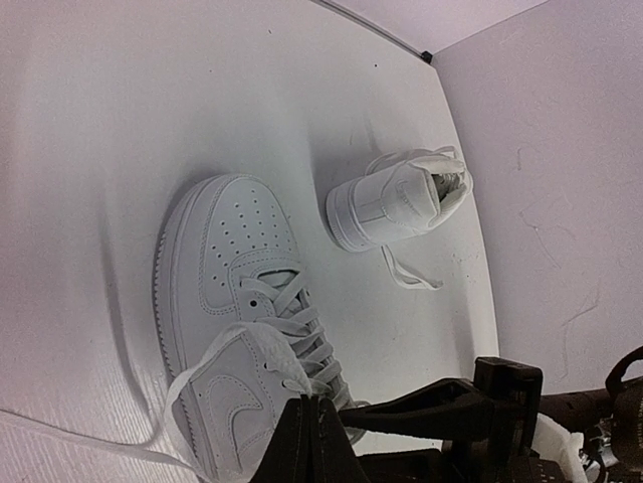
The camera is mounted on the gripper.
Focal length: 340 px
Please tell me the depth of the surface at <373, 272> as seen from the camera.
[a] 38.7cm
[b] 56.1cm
a
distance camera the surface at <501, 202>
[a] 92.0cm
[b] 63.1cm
b
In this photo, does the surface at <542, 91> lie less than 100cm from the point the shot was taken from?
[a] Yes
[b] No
a
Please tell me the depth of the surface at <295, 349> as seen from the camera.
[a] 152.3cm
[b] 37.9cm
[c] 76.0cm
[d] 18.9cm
d
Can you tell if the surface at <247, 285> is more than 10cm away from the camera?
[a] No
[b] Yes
b
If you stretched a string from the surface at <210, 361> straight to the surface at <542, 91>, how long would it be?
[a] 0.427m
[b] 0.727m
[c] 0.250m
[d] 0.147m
b
